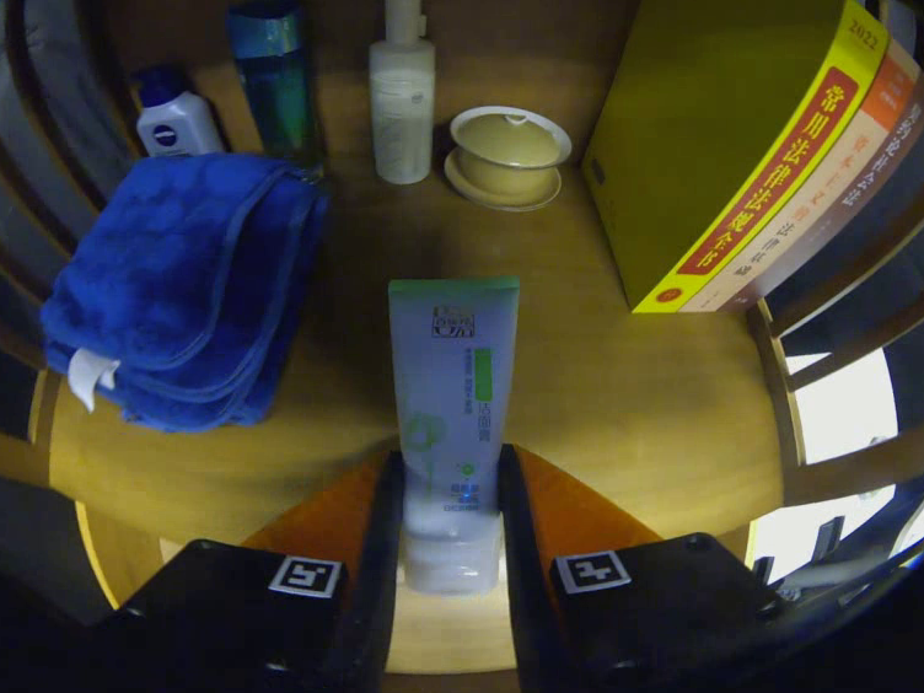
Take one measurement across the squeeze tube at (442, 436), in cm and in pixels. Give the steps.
True size ≈ 3.4 cm
Opposite edges: (399, 436), (503, 436)
Size in the image = 503 - 399 = 104 px
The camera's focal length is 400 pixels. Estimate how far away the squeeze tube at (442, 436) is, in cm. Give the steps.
Depth = focal length * true size / size in the image = 400 * 3.4 / 104 = 13.1 cm
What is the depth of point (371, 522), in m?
0.094
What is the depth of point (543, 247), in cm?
27.0
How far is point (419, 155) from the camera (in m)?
0.278
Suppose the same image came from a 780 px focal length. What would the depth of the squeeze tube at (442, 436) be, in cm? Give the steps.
Depth = focal length * true size / size in the image = 780 * 3.4 / 104 = 25.5 cm
